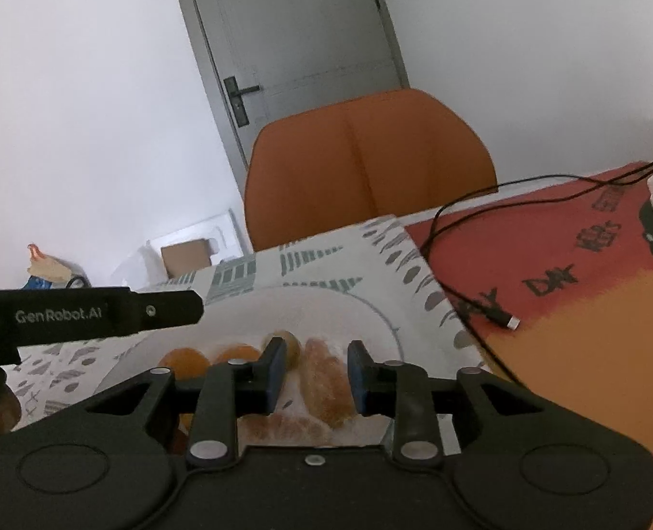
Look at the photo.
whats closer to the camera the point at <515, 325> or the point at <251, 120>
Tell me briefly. The point at <515, 325> is nearer the lens.
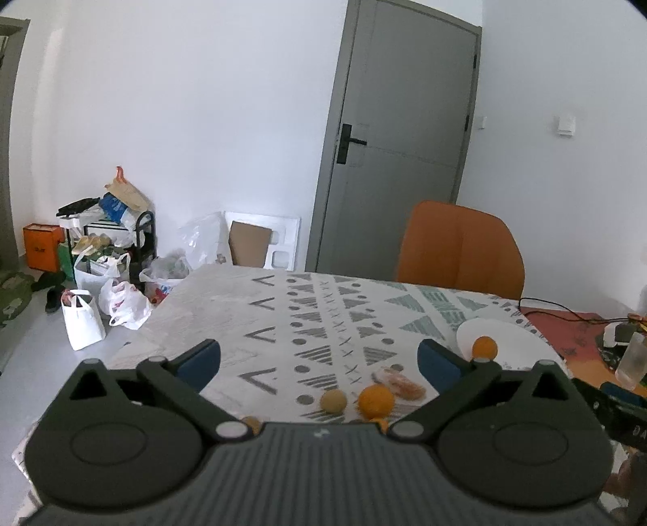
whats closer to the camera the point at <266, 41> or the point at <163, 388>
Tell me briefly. The point at <163, 388> is nearer the lens.
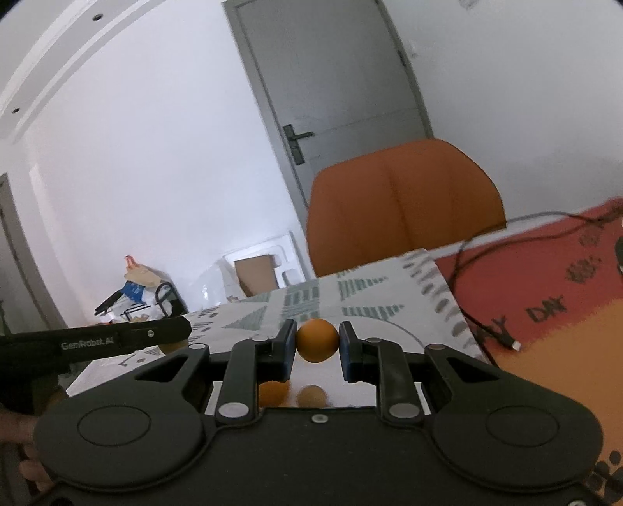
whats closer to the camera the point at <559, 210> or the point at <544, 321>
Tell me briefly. The point at <544, 321> is nearer the lens.
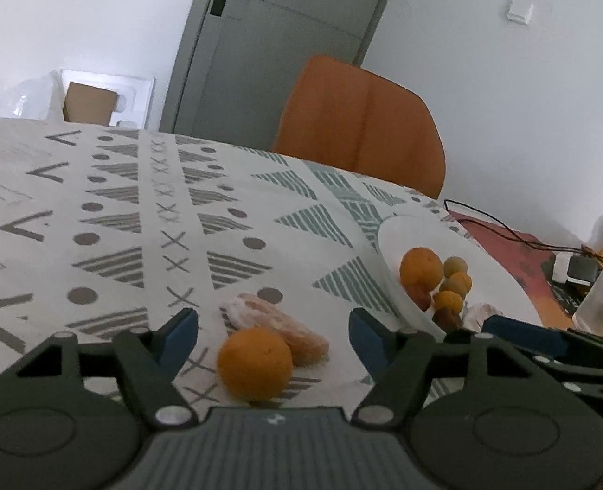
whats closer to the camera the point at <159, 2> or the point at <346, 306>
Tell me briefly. The point at <346, 306> is nearer the lens.
